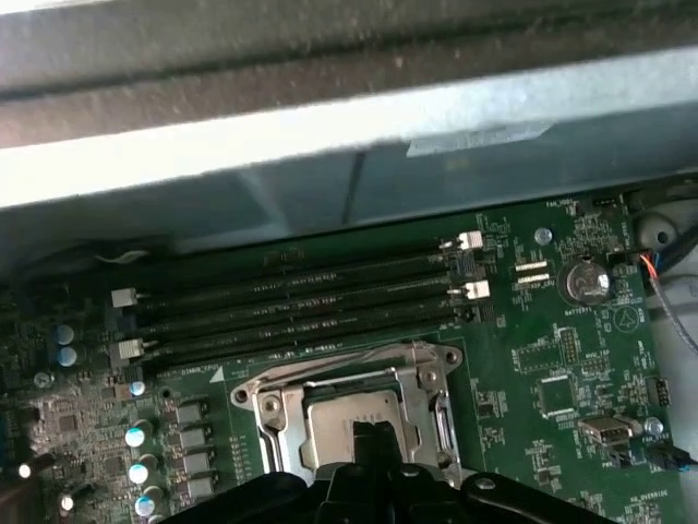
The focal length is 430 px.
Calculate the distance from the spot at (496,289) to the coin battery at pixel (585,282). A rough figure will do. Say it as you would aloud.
four centimetres
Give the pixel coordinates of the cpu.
(345,416)
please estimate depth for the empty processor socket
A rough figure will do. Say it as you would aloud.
not visible
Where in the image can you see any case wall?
(326,141)
